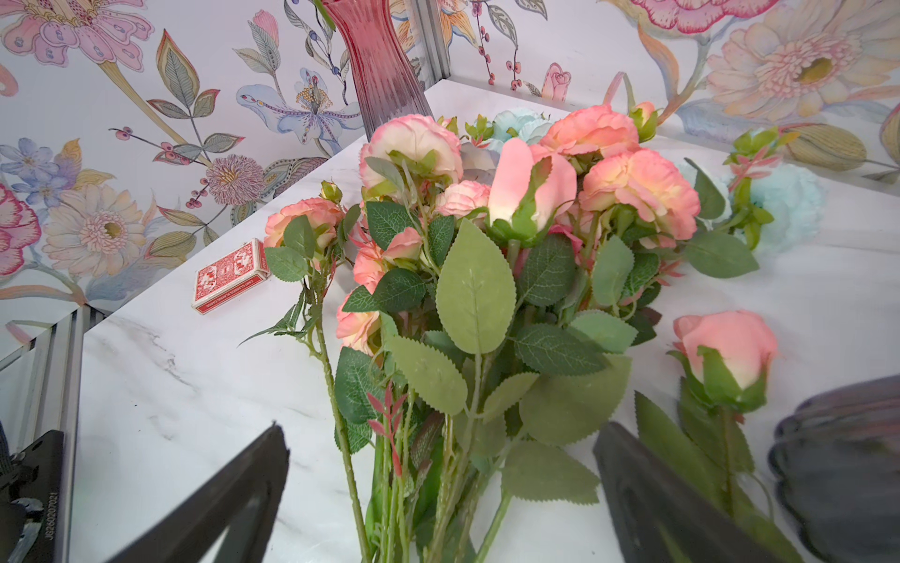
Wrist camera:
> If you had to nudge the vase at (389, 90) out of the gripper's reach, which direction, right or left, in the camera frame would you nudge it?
Left
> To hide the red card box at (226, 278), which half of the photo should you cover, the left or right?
Left
